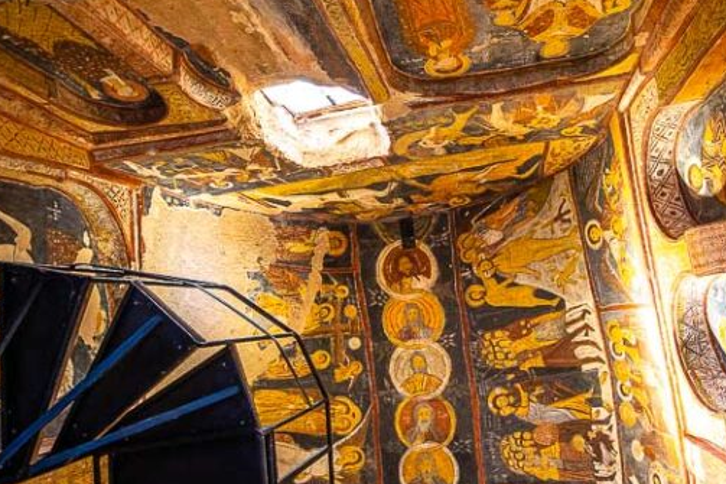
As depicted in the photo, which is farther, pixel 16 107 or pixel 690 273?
pixel 16 107

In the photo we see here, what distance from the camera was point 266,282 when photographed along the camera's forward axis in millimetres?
6147

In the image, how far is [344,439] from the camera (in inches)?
242

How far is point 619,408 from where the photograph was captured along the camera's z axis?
480 cm

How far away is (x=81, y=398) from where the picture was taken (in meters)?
1.96

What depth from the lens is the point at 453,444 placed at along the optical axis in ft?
19.4

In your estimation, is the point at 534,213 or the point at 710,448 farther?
the point at 534,213

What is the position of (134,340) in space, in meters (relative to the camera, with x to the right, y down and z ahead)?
(-0.81, 0.38, 1.91)

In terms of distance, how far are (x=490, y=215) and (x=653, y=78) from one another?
2961mm

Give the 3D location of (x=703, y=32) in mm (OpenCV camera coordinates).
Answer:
(1751, -1046, 2385)

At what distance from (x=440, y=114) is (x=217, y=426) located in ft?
8.91

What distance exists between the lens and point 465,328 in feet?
19.8

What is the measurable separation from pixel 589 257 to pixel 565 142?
1296 mm

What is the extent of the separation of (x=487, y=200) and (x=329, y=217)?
1.94m

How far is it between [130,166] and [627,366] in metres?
4.95

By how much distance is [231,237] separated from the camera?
5844 millimetres

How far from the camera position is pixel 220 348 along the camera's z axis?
2239mm

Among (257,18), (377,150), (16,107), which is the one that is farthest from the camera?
(377,150)

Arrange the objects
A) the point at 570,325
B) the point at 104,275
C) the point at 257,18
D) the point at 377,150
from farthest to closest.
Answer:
the point at 570,325 → the point at 377,150 → the point at 257,18 → the point at 104,275

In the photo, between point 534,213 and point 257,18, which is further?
point 534,213

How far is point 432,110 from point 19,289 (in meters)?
2.75

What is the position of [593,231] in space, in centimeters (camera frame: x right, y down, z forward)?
(237, -8, 467)

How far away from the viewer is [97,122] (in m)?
3.89
